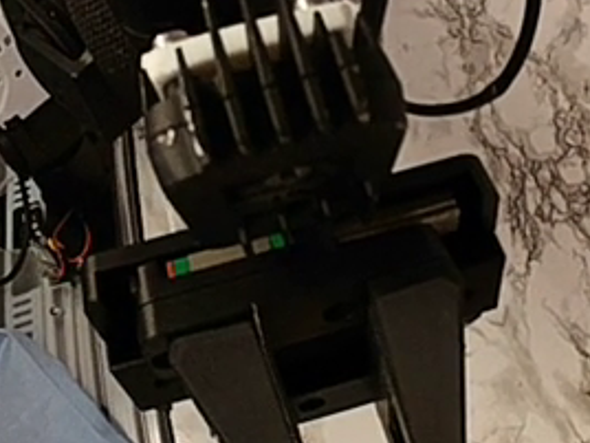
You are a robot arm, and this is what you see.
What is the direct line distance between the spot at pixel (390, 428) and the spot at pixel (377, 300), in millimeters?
About 31 mm.
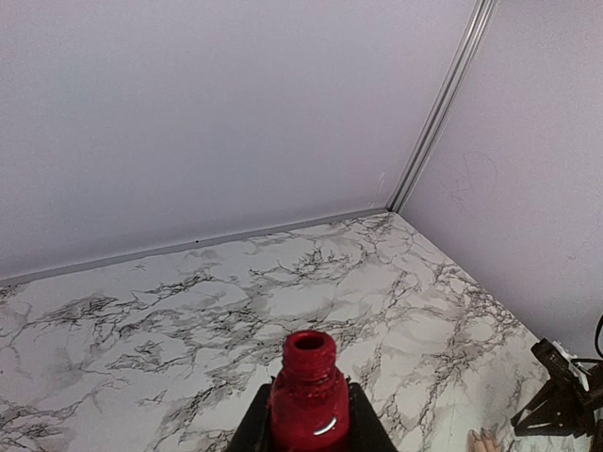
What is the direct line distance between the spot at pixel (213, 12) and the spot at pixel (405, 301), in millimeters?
About 525 mm.
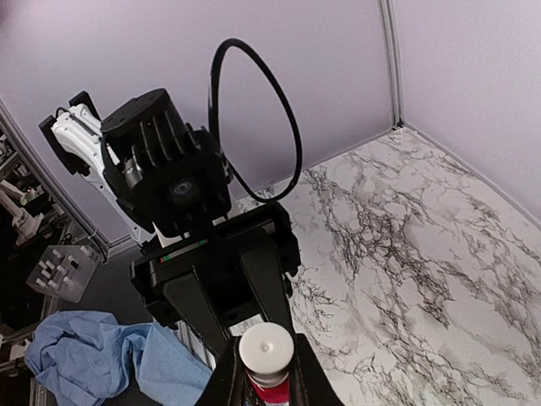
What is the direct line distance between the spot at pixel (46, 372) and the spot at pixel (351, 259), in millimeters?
About 766 mm.
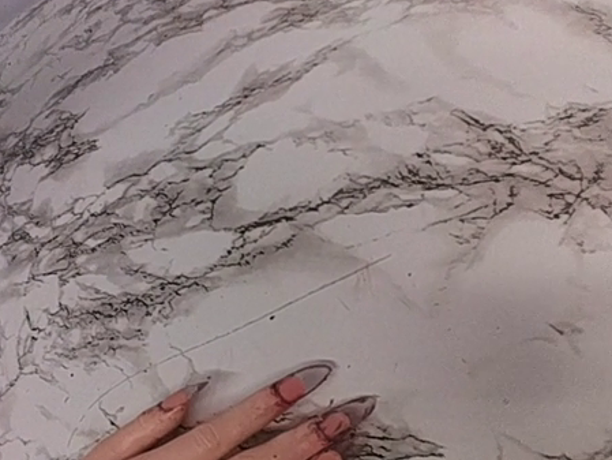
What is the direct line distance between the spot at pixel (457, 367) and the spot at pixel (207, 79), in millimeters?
About 242 mm.
